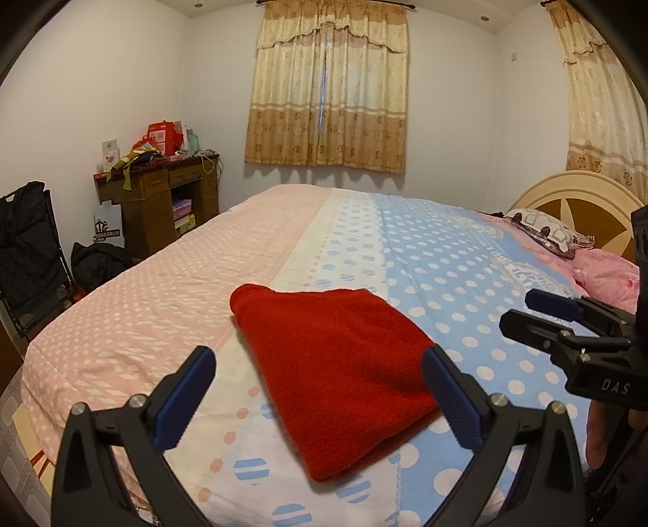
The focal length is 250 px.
Guess how far pixel (458, 198) is from the lens. Give it in cm. Return JSON. -> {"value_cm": 188.1}
Which is more close to camera, pixel (190, 438) or pixel (207, 272)? Return JSON. -> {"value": "pixel (190, 438)"}
How far is pixel (460, 236) from me, looking through this camera, in cm? Return JSON. -> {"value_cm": 65.9}
Work out how far pixel (190, 438) is from pixel (448, 273). Give it in cm. Return JSON. -> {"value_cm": 48.1}
Could you estimate how much farther pixel (108, 267) is from the camera than pixel (369, 473), in cm? Return JSON. -> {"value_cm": 87.2}
I'd like the distance from the camera to pixel (448, 273). Give it in cm. Return JSON. -> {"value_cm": 43.9}
